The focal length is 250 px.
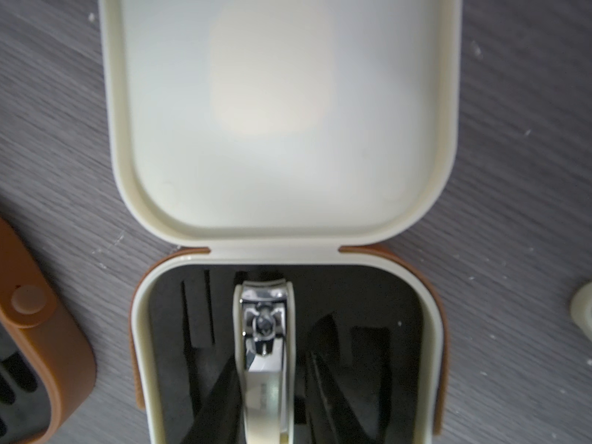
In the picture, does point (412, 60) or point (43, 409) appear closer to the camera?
point (412, 60)

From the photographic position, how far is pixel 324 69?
2.94 inches

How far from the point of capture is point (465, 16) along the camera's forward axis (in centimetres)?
7.8

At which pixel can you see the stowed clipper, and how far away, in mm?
(264, 330), 81 mm

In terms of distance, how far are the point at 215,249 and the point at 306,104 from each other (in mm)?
51

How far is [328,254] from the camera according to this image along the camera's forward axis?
0.081 m

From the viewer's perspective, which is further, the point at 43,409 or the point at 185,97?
the point at 43,409

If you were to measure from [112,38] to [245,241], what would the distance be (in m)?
0.077

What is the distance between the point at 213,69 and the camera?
7.6 centimetres

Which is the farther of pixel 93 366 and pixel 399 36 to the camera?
pixel 93 366

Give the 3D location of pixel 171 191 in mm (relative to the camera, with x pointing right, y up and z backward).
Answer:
(-43, 10, -83)

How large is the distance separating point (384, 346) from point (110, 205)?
11.6cm

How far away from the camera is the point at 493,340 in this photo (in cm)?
9.9

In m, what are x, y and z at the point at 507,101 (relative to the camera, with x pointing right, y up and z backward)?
(0.067, 0.036, -0.082)

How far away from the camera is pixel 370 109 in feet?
0.256

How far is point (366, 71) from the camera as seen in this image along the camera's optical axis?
0.249ft

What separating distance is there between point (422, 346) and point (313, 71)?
94mm

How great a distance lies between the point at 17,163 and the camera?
0.309 ft
